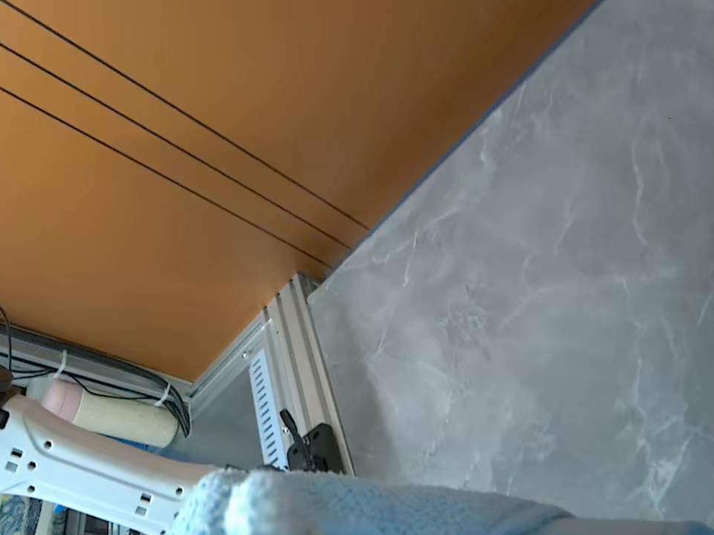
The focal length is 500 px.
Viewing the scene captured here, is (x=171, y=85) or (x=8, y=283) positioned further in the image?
(x=8, y=283)

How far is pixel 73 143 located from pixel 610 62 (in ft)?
1.636

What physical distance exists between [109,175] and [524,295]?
1.397 feet

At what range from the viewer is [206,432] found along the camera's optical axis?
720 mm

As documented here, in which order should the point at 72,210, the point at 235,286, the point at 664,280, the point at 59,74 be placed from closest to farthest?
the point at 664,280 → the point at 59,74 → the point at 72,210 → the point at 235,286

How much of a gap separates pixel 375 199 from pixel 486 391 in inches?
10.93

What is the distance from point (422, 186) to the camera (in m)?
0.598

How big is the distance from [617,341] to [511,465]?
0.370 feet

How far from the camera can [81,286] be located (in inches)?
23.49

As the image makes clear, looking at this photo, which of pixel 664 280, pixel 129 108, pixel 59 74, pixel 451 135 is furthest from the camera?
pixel 451 135

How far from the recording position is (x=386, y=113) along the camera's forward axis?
578 mm

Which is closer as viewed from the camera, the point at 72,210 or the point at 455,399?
the point at 455,399

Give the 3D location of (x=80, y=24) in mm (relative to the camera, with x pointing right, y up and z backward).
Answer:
(-247, 203, -421)

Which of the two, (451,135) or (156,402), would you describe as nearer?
(451,135)

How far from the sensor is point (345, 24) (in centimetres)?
50.3

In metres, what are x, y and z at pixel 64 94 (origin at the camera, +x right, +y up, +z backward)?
(-0.284, 0.158, -0.449)

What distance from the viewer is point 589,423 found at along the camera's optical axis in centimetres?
39.3

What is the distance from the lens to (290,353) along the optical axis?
25.37 inches

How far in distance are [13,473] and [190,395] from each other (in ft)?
1.574

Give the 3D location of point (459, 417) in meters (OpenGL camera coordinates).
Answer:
(0.083, -0.123, -0.460)

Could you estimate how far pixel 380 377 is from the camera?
1.750 feet

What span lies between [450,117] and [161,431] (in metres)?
0.588

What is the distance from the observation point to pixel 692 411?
36.1 cm
